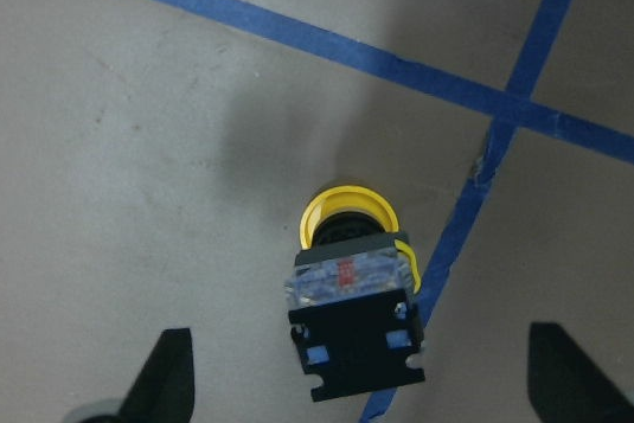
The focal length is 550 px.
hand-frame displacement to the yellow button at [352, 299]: 0.1 in left / 0.7 in up / 0.5 in back.
